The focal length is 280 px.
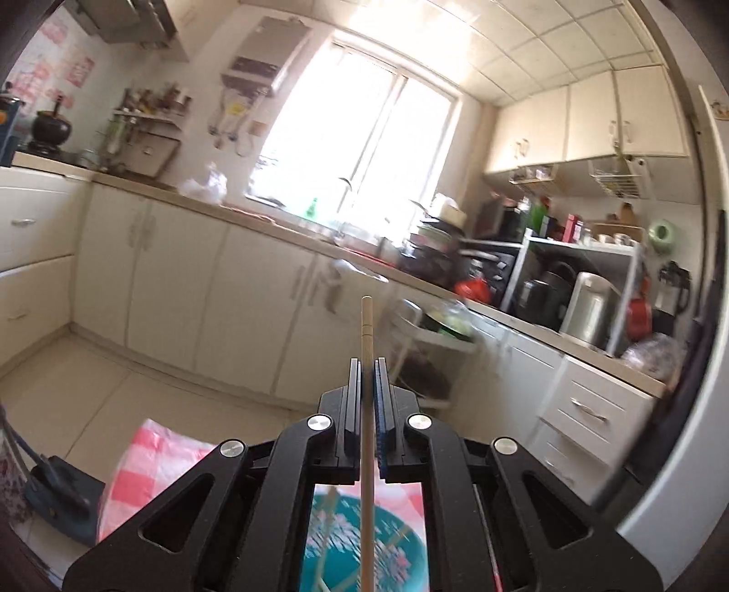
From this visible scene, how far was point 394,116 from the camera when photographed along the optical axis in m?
1.653

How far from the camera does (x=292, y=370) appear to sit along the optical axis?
117.4 cm

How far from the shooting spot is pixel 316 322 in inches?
45.43

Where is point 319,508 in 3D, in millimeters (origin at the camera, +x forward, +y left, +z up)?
(194, 38, -189)

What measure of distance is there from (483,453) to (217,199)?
4.559ft

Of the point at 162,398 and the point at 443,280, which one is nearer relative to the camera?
the point at 162,398

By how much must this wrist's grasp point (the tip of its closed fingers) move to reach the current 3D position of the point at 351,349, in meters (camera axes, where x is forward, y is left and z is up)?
(1.092, 0.047, -0.204)

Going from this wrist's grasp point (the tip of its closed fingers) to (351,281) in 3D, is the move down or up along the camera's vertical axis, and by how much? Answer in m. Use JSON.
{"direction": "up", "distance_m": 0.087}

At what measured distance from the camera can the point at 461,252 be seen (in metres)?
1.683

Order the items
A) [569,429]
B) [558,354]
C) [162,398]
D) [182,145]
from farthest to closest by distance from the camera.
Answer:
[182,145] → [162,398] → [558,354] → [569,429]

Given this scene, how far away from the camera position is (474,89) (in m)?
1.581

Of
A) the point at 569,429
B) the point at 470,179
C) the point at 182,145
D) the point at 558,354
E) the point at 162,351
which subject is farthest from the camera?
the point at 470,179

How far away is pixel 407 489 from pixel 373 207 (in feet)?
5.346

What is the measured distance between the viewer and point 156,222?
87.7cm

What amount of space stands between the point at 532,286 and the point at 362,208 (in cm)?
112.2

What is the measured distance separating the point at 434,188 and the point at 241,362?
1560 mm

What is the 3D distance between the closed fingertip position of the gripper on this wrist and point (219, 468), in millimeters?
86

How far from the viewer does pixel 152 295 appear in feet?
3.057

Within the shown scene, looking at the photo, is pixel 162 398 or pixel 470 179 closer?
pixel 162 398

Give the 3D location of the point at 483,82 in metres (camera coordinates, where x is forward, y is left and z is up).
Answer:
(1.460, -0.882, 1.557)

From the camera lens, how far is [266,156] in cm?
145.7

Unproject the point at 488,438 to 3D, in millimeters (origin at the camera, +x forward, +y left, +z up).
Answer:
(915, -495, -558)

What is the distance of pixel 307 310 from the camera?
3.716 ft

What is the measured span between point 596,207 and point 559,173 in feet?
0.946

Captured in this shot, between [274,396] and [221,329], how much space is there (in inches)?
15.51

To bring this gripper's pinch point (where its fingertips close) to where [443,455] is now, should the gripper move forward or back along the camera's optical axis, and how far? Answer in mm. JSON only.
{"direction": "back", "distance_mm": 71}
